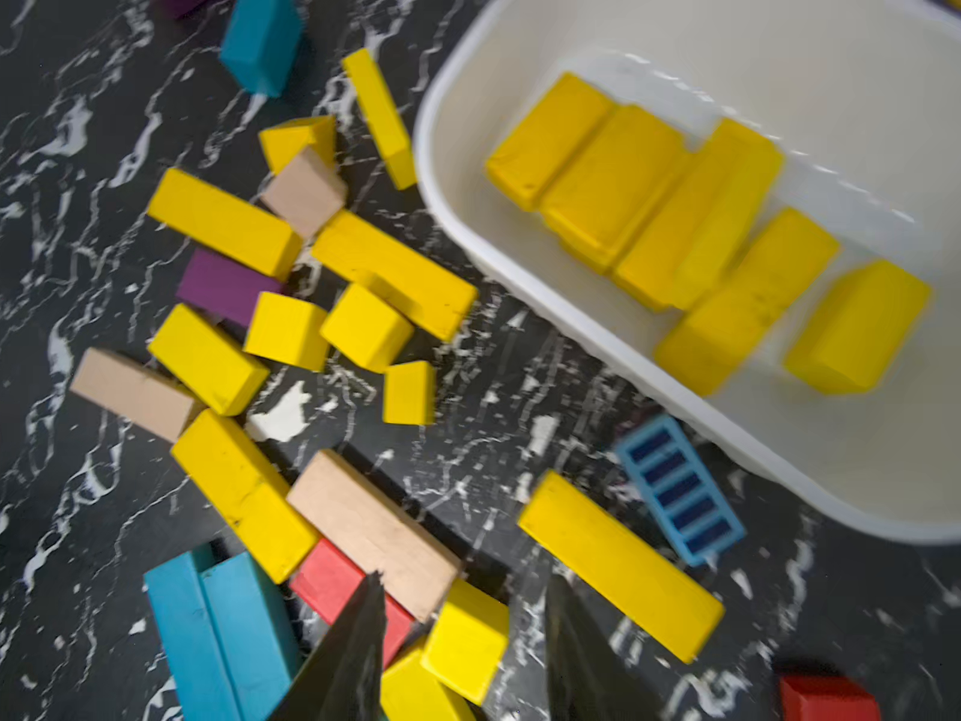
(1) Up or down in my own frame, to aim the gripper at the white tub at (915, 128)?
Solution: Up
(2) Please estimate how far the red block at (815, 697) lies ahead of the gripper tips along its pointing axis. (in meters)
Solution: Approx. 0.031m
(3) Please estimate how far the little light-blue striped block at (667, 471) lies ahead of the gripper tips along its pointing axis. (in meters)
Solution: Approx. 0.084m
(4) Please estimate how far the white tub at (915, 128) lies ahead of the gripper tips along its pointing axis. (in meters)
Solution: Approx. 0.133m
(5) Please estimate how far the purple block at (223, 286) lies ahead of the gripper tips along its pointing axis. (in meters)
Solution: Approx. 0.154m
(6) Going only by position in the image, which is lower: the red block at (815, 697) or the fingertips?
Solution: The red block at (815, 697)
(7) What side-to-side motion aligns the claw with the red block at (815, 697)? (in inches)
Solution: Right: 5.7in
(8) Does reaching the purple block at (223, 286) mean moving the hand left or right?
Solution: Left
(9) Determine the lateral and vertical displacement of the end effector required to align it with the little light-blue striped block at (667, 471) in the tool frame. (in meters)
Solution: Right: 0.093m, then down: 0.036m
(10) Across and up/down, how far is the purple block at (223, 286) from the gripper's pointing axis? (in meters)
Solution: Left: 0.135m, then up: 0.024m
